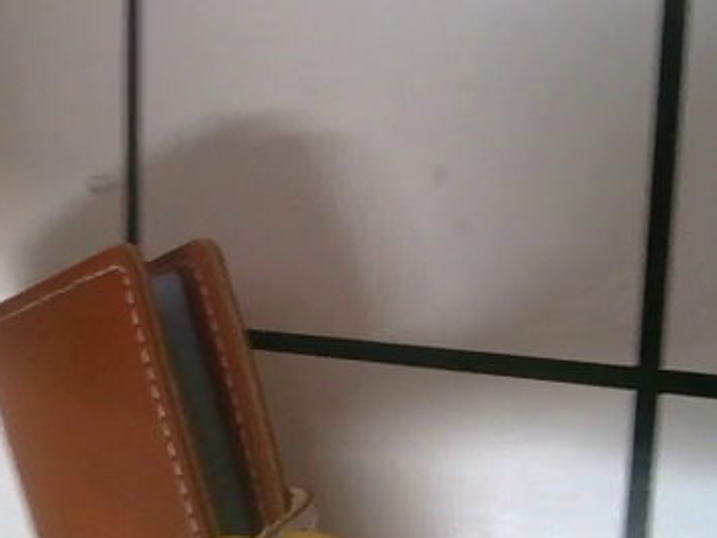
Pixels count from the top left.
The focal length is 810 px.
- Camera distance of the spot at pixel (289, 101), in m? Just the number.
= 0.153
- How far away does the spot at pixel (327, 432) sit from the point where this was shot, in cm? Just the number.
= 15.6
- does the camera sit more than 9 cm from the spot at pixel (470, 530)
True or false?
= True.
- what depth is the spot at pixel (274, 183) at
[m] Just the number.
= 0.155
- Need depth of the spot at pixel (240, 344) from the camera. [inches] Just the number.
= 4.9
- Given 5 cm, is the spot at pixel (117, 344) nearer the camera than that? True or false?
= False.
